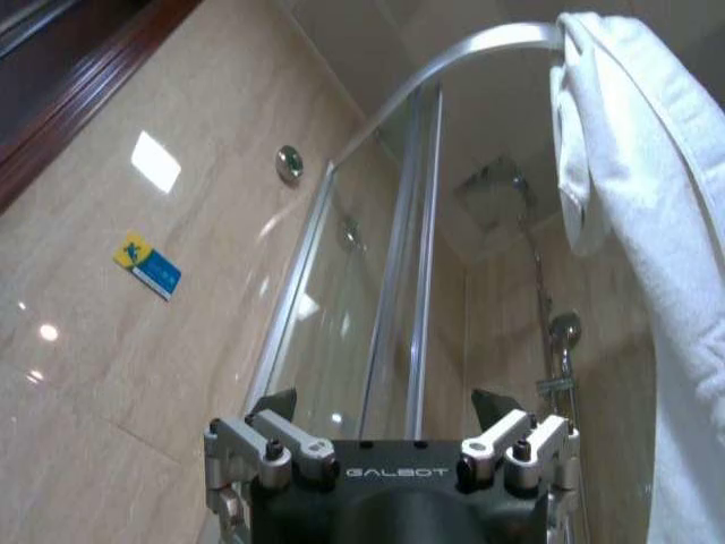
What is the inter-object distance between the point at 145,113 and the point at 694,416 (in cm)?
107.1

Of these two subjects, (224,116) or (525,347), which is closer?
(224,116)

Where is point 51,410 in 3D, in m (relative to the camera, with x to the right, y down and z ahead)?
(-0.523, 0.167, 0.605)

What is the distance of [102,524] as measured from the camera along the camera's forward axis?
60.9cm

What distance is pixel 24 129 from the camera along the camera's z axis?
0.682 m

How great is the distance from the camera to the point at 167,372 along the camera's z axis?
2.449 ft

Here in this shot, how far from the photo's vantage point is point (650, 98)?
61.3 cm

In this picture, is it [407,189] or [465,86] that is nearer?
[407,189]

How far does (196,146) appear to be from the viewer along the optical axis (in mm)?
937

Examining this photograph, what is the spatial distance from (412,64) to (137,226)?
102.0 cm

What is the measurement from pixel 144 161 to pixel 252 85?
1.377 ft

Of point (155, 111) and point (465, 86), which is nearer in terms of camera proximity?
point (155, 111)

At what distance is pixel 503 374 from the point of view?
1.446 meters

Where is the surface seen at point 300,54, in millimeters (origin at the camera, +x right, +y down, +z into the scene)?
(-244, -613, 1353)

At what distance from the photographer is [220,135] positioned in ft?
3.278

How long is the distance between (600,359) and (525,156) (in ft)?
2.093

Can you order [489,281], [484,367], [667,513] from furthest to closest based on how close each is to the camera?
[489,281], [484,367], [667,513]

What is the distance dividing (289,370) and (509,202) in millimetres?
1034

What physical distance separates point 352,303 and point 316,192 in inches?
11.98

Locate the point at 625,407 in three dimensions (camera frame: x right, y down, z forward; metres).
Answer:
(0.782, 0.296, 1.106)

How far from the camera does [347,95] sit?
148.3 centimetres

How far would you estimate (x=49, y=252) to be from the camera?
2.183ft

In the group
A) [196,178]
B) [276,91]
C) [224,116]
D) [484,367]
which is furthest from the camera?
[484,367]
